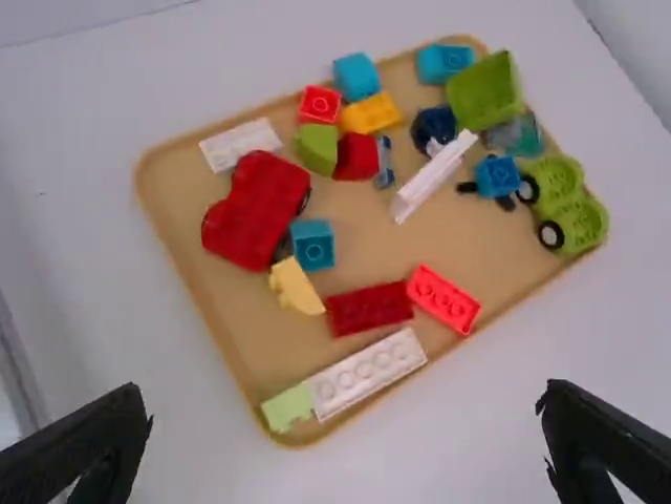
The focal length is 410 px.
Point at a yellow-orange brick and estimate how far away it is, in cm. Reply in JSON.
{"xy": [370, 113], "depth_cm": 37.1}
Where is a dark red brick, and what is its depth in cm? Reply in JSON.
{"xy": [369, 309], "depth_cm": 31.7}
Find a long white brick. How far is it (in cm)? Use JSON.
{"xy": [367, 373], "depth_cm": 31.3}
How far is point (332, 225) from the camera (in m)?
0.354
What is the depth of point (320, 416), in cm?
29.8
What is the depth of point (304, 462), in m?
0.300
